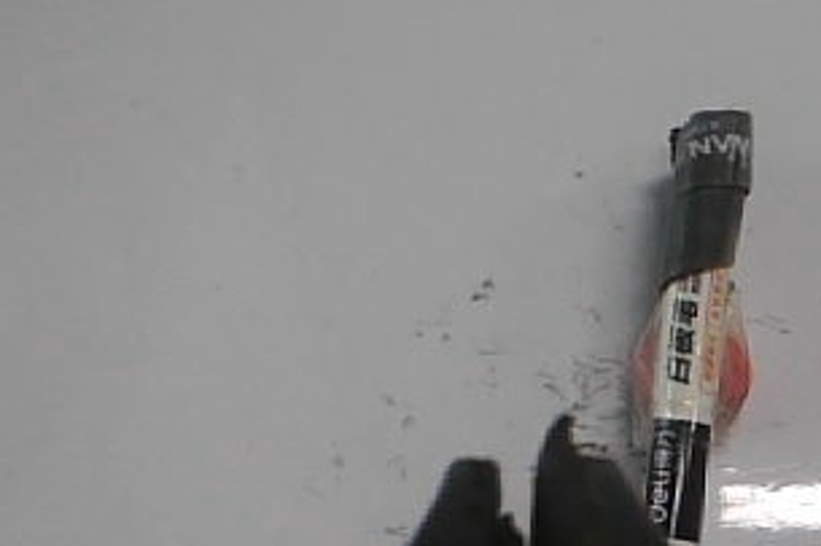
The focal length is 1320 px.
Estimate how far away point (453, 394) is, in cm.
34.4
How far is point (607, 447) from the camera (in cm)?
33.7
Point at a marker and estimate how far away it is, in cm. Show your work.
Position in the image: (690, 353)
Endpoints: (647, 335), (739, 336)
Span in pixels = √((739 − 647)² + (336 − 335)²) = 92 px
Physical span ≈ 2.2 cm
Depth = focal length × physical span ÷ span in pixels = 1320 × 2.2 ÷ 92 = 31.6 cm
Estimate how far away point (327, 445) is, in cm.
34.3
